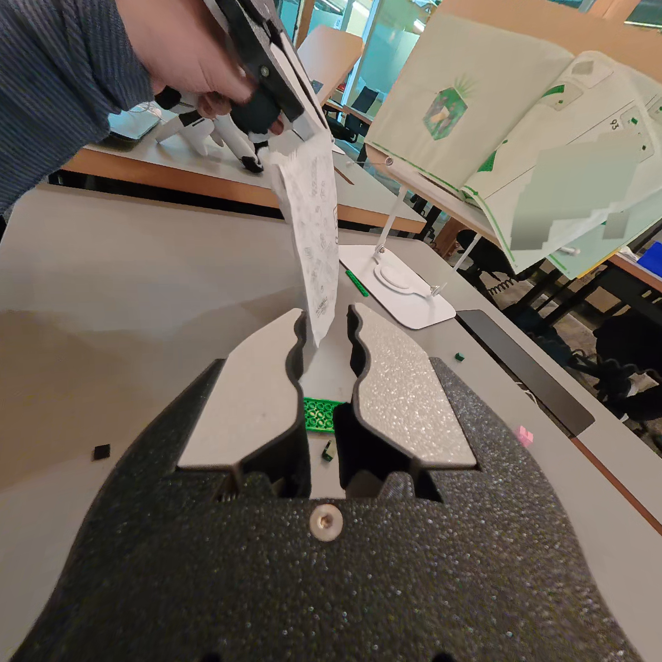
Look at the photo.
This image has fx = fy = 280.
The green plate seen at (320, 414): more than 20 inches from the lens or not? no
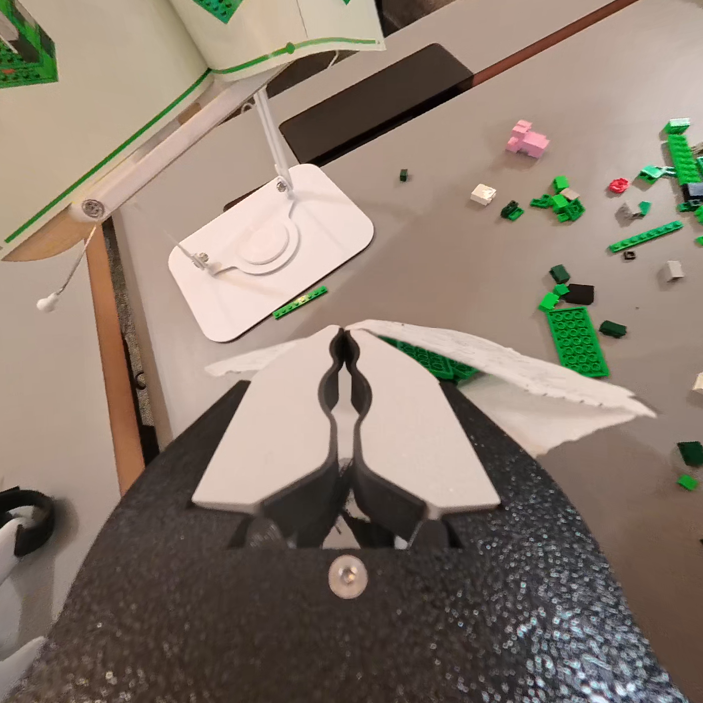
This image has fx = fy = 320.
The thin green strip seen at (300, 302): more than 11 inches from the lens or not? yes
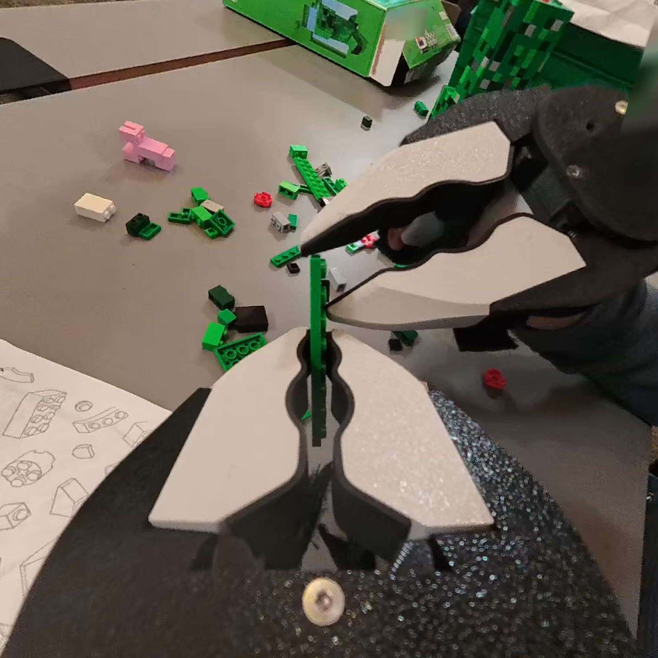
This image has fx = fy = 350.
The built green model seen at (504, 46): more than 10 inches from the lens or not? yes
